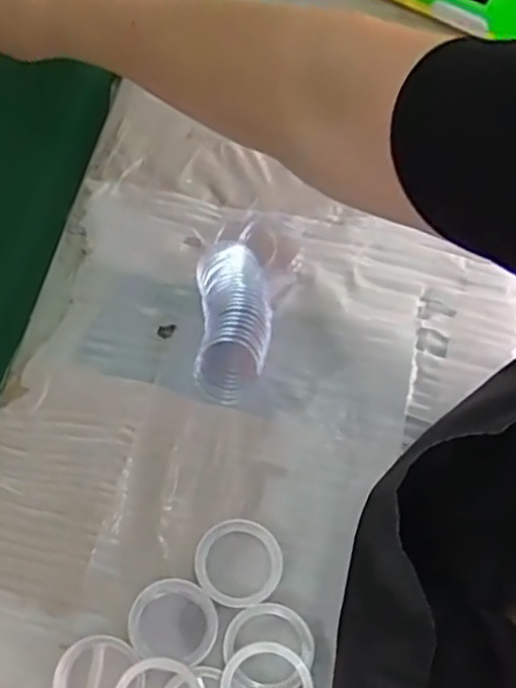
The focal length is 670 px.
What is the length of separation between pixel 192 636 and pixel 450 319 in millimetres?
275

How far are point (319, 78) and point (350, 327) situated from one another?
16.7cm

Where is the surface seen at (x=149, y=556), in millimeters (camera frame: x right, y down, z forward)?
(-68, 134, 402)

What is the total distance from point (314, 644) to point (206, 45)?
0.352m

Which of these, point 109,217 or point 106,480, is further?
point 109,217

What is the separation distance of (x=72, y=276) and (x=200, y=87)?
15.6 cm

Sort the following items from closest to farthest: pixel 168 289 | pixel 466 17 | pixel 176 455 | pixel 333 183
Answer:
1. pixel 333 183
2. pixel 176 455
3. pixel 168 289
4. pixel 466 17

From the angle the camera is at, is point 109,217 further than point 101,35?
Yes

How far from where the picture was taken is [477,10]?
54.2cm

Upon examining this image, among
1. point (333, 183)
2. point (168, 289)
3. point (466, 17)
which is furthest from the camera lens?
point (466, 17)

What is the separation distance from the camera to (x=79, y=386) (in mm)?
452

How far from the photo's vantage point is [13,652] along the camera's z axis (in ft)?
1.229

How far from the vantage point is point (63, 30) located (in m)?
0.456

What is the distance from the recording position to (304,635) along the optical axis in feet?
1.275

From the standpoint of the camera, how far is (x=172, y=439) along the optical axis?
0.436 m

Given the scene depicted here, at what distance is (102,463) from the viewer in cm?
42.5

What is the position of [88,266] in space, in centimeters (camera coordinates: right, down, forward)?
(-12.2, -5.3, 48.7)

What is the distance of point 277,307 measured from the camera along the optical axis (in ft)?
1.575

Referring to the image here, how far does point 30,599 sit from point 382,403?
261mm

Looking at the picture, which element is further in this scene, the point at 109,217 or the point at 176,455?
the point at 109,217

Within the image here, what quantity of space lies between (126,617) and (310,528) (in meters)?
0.128

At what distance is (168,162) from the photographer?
52.2 cm

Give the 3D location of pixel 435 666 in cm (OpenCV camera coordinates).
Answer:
(6.6, 12.0, 23.7)
